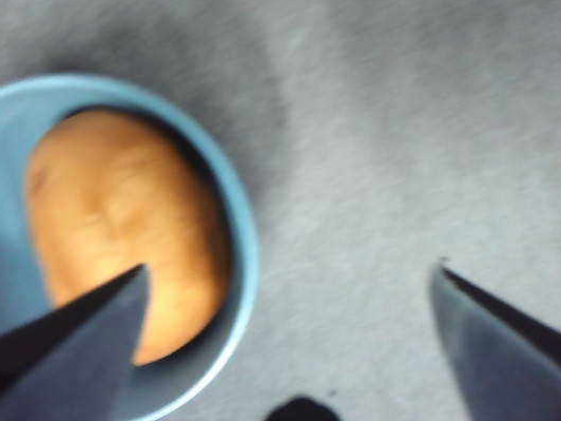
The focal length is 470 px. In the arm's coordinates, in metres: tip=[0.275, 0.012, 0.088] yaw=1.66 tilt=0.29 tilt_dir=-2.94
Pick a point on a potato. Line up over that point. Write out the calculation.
Potato: at (124, 227)
Where the gripper would land: (300, 225)
Error right in the picture ≈ -0.056 m
Error up in the picture ≈ 0.009 m
Picture right, in the arm's axes = (cos(yaw), sin(yaw)) = (cos(1.66), sin(1.66)) = (-0.089, 0.996)
Picture up, in the arm's axes = (-sin(yaw), cos(yaw)) = (-0.996, -0.089)
Move = error right × picture right + error up × picture up = -0.056 × (-0.089, 0.996) + 0.009 × (-0.996, -0.089) = (-0.004, -0.057) m
Target = tip + move = (0.275, 0.012) + (-0.004, -0.057) = (0.271, -0.045) m
Length of the move = √((-0.004)² + (-0.057)²) = 0.057 m
Lined up before moving (within 0.02 m)? 0.057 ≥ 0.02, so no
